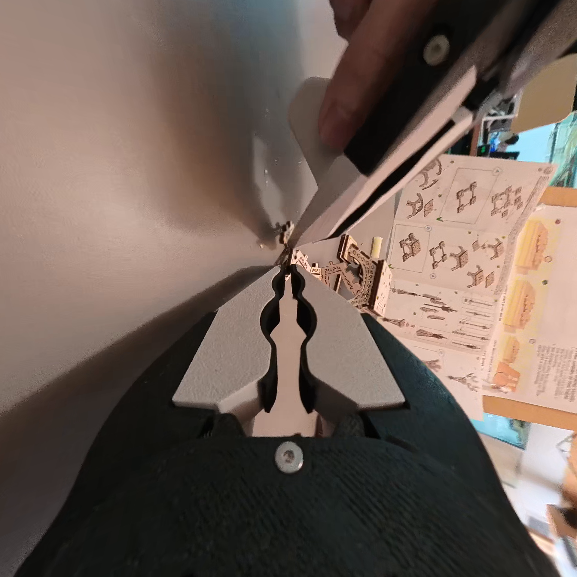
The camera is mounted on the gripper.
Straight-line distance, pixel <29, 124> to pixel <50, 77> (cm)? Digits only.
1.5
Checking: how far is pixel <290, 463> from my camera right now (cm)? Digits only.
5.3
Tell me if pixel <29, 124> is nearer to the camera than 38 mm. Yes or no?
no
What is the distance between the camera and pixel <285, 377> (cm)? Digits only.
18.6
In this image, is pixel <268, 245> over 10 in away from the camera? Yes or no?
no
